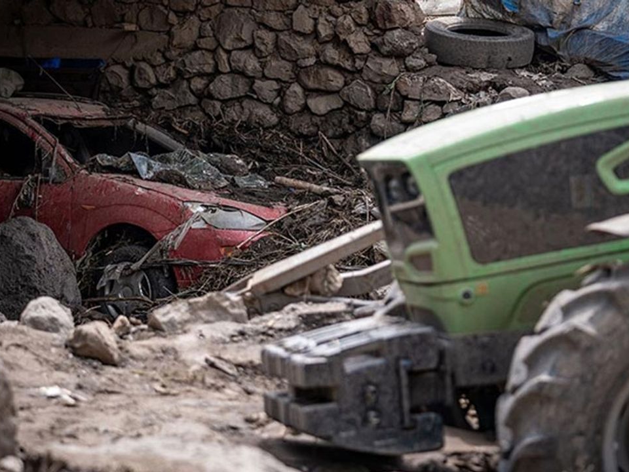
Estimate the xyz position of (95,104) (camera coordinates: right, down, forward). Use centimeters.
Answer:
(-193, -116, 1240)

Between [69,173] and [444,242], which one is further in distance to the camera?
[69,173]

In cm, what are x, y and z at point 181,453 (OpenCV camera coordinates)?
(-47, 76, 492)

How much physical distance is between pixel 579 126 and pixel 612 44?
8538 mm

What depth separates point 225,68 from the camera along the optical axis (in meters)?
13.8

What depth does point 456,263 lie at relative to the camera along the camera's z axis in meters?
5.33

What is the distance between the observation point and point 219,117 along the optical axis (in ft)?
45.0

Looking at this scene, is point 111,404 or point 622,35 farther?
point 622,35

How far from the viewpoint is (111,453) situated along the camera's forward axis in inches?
195

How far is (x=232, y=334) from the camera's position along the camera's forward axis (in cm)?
748

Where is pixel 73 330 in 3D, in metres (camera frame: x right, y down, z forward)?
(-1.29, 0.51, 7.50)

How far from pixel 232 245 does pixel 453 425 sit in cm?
462

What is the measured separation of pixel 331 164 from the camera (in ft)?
43.3

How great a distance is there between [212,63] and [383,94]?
1.74 metres

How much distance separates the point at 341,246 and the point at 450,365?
6.44ft

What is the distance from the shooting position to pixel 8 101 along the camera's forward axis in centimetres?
1147

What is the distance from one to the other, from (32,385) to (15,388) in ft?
0.35

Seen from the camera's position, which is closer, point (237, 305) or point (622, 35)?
point (237, 305)

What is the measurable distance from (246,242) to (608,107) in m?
5.36

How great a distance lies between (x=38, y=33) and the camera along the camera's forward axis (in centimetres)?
1364

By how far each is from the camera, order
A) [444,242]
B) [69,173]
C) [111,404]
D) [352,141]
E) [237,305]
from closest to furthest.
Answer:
[444,242] → [111,404] → [237,305] → [69,173] → [352,141]

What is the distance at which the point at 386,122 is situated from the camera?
13410mm

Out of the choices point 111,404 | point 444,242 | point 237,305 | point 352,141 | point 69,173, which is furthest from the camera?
point 352,141
